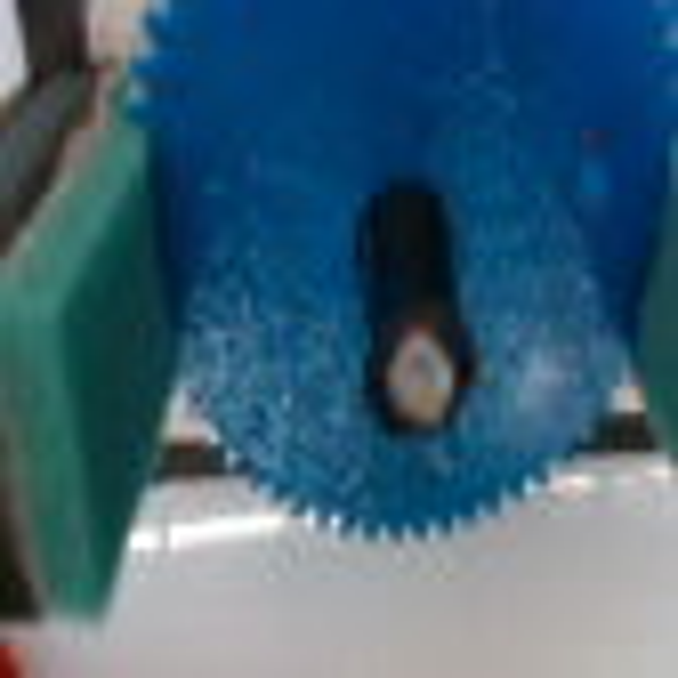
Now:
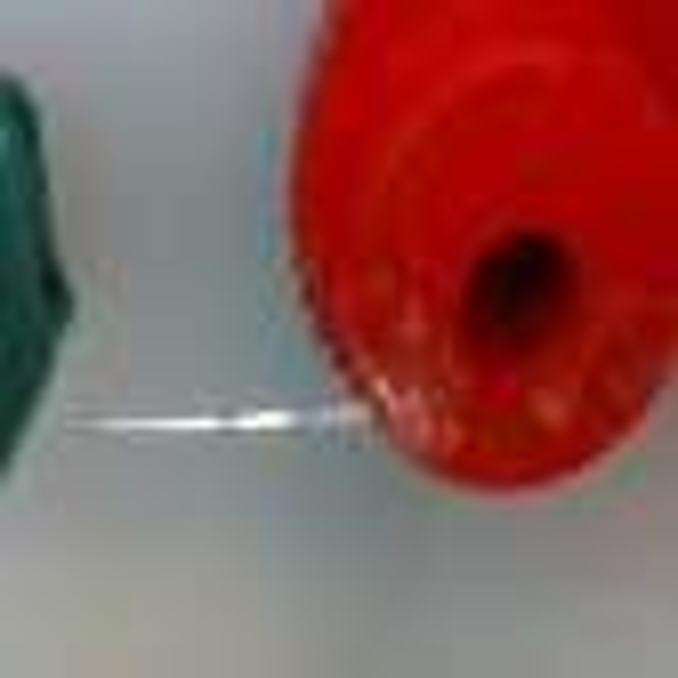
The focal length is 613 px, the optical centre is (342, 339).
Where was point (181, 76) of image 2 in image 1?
out of view
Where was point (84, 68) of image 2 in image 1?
out of view
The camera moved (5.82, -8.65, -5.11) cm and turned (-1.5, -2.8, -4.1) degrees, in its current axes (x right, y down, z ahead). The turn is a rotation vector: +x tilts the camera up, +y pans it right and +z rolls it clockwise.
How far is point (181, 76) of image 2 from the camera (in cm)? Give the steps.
Same point in image 1: out of view, so can't triangulate
Depth ~ 28.1 cm
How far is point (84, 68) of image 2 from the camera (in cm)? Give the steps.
Same point in image 1: out of view, so can't triangulate
Depth ~ 28.1 cm
